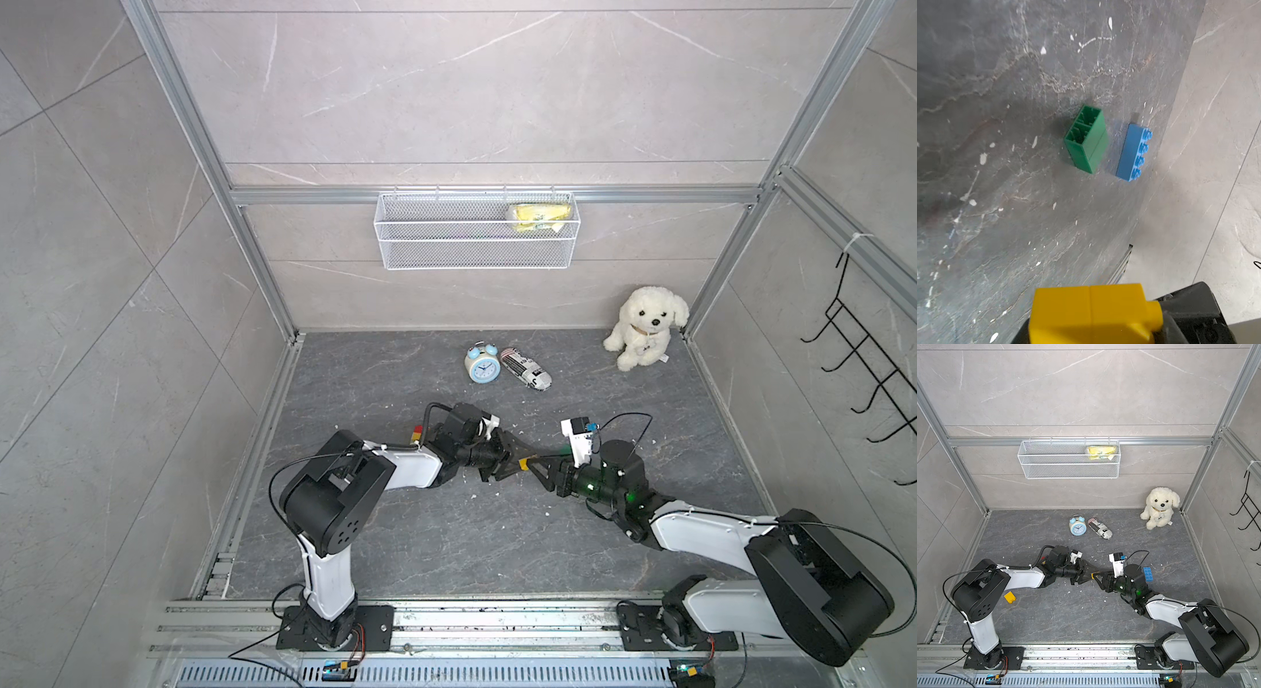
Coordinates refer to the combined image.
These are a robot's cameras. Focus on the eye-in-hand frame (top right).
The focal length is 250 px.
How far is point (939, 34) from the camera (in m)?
0.081
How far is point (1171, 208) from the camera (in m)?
0.625
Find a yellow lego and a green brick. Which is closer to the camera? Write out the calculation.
Yellow lego: at (1091, 338), depth ≈ 8.2 cm
Green brick: at (1086, 139), depth ≈ 17.1 cm
Depths: 8.2 < 17.1
Answer: yellow lego
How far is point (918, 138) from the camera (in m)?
0.086
